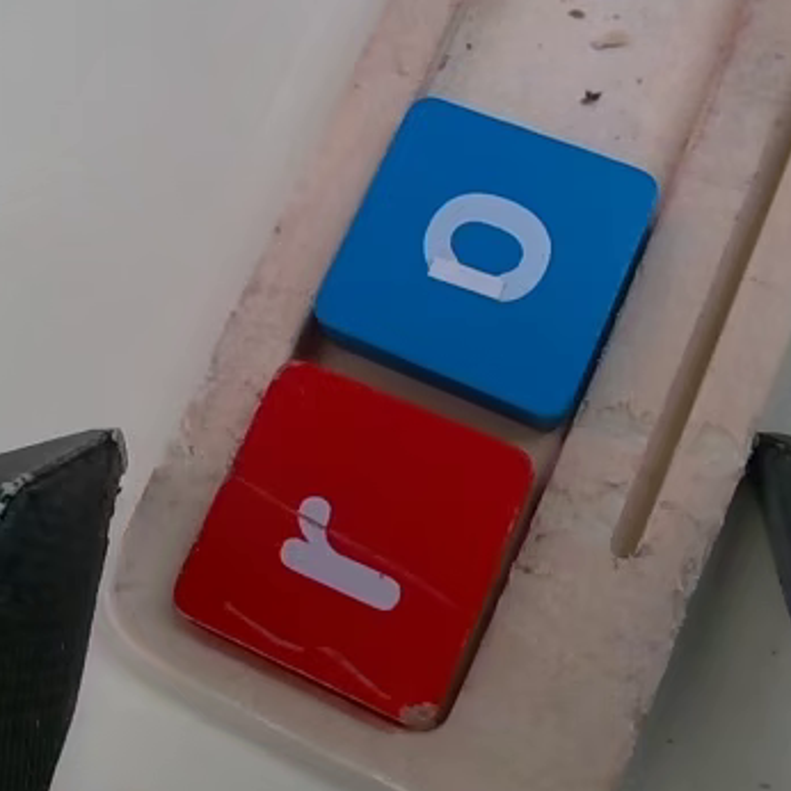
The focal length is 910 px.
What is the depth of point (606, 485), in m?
0.10
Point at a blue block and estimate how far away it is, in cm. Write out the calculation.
Position in the image: (488, 254)
Edge pixels: (363, 204), (616, 310)
Span in pixels = √((616 - 363)² + (310 - 204)²) = 274 px
Real span ≈ 3.0 cm
Depth = focal length · real span / span in pixels = 910 · 3.0 / 274 = 10.0 cm
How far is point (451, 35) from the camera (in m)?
0.11
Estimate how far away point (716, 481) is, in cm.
9.3
